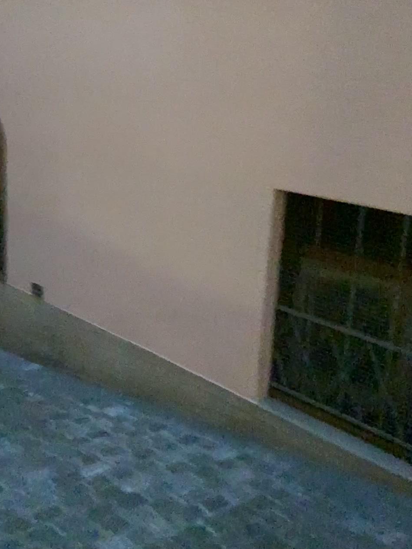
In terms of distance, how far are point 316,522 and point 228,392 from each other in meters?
0.87

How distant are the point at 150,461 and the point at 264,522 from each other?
650 mm

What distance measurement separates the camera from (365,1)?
2.36 metres

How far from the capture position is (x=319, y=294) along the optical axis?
296 centimetres

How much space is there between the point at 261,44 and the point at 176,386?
167 centimetres

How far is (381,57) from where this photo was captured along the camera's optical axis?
235 centimetres

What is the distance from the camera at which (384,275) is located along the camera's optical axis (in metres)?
2.66

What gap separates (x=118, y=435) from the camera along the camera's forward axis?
10.3 feet

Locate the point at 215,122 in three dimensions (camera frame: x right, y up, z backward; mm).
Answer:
(42, 657, -2950)

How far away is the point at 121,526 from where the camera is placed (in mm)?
2418

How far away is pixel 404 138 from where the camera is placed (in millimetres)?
2339

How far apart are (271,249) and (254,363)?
512 mm

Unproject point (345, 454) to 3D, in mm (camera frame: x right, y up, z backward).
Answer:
(551, -706, -2743)

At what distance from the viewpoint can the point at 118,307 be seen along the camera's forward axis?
365 cm

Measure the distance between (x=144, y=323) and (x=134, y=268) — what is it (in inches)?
11.2

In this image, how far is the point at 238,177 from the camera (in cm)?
292

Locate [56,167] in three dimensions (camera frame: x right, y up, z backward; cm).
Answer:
(-84, 60, -386)
